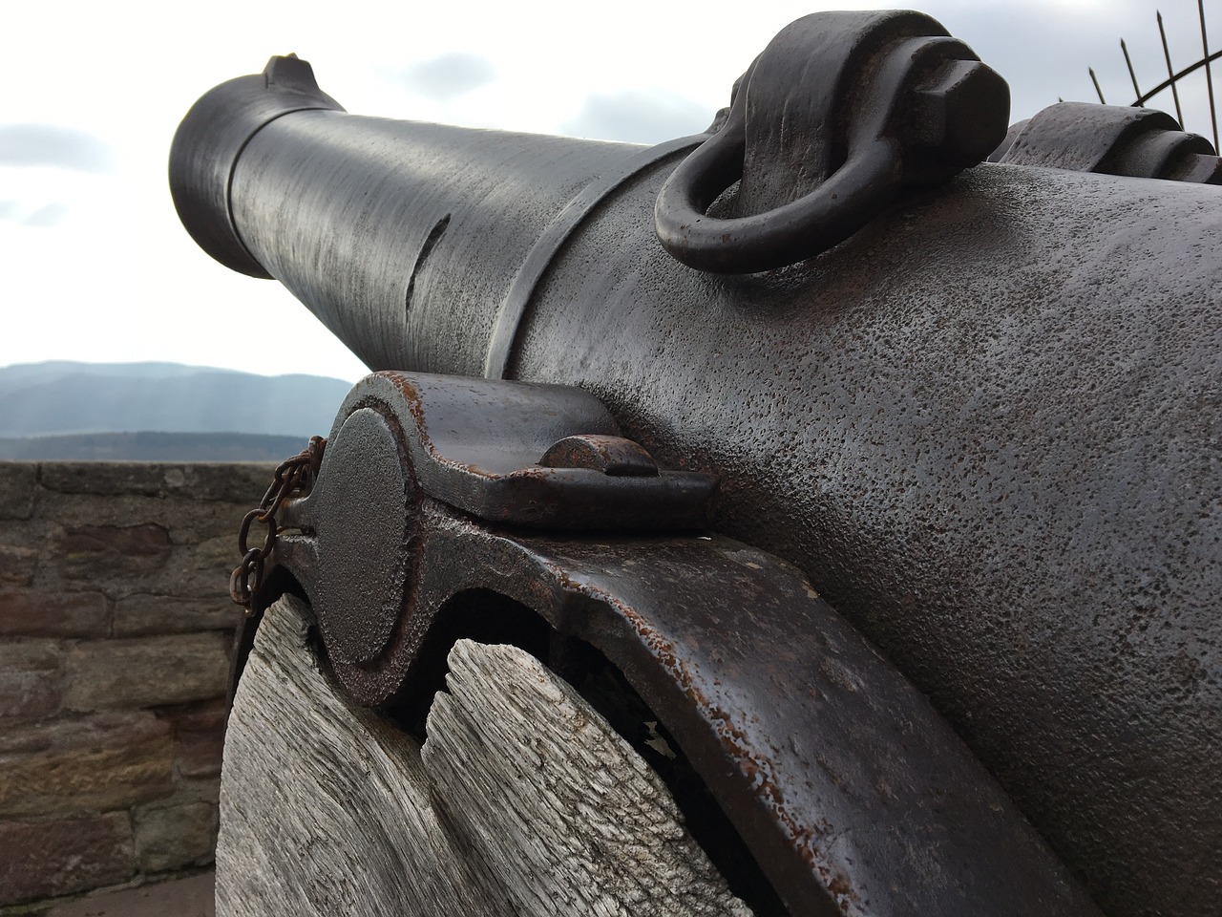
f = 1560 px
Exceeds 0.5 inches in width: the metal chain near x=266, y=516? Answer in JSON.
Answer:
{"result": true}
When you look at this picture and think about how far things are from the camera, which would you say is nearer, the metal loop on cannon near x=830, y=138 or the metal chain near x=266, y=516? Answer in JSON.
Answer:
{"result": "metal loop on cannon"}
